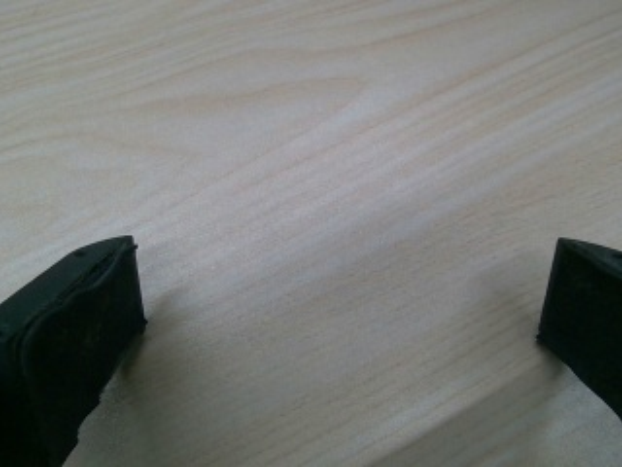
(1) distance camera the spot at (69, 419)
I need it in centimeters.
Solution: 6.8
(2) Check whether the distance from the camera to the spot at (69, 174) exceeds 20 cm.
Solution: No
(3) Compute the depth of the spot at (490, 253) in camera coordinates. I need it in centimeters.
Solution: 11.3
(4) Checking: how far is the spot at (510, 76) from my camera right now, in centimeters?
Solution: 13.8
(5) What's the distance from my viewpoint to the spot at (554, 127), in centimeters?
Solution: 13.0
